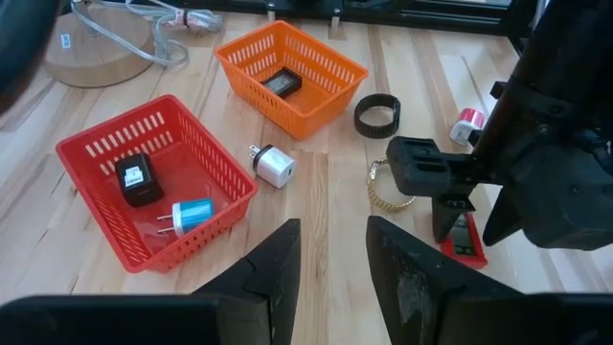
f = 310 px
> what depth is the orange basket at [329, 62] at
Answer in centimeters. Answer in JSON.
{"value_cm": 38.7}
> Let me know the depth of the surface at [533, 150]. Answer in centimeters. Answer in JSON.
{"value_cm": 19.3}
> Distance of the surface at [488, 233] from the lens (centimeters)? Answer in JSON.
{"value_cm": 29.0}
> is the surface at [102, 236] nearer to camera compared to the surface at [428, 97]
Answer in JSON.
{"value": true}
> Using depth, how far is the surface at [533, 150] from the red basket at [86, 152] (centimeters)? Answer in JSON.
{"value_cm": 36.1}
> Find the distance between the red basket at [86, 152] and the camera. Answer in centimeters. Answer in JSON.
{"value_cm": 28.7}
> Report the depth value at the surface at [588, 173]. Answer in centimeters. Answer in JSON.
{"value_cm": 17.9}
